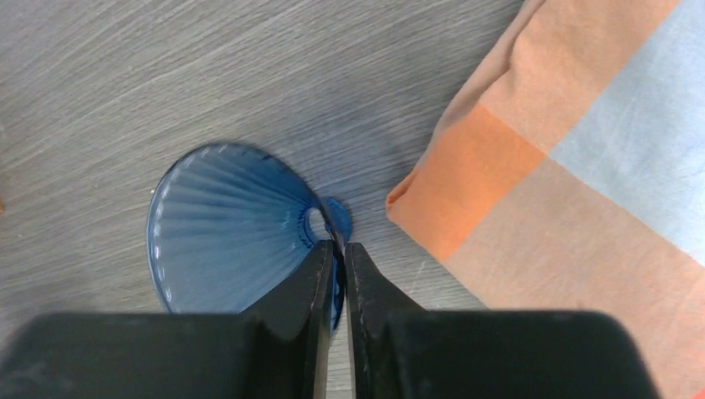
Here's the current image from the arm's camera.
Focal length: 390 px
What is the true 3D distance from the spot at (193,381) to the spot at (292,192)? (Unit: centimetres)
Answer:
14.9 cm
If I'm looking through this camera, how far away is the spot at (193,381)? (Unit: centimetres)
Answer:
3.0 cm
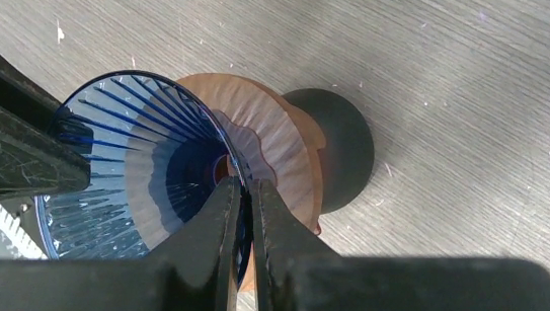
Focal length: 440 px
What is the true 3D distance from the spot at (478,72) to the spot at (335,88)? (Unit: centimetres)
Answer:
9.2 cm
If I'm looking through this camera, how far away is the spot at (335,88)? (Unit: centimetres)
Answer:
31.4 cm
